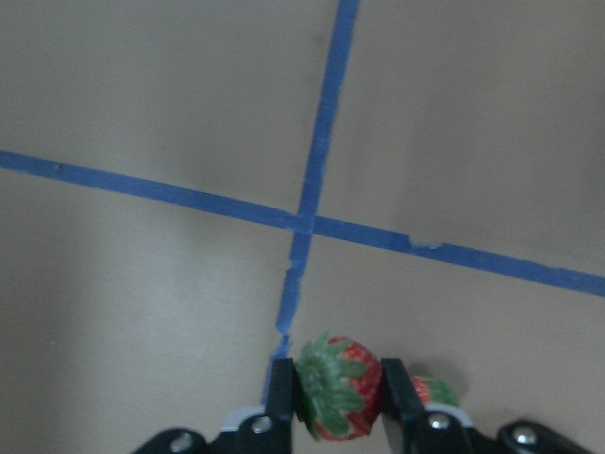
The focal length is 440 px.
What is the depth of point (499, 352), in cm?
22.9
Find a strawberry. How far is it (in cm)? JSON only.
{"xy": [338, 373], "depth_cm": 13.4}
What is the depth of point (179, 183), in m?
0.23
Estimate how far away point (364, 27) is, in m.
0.21
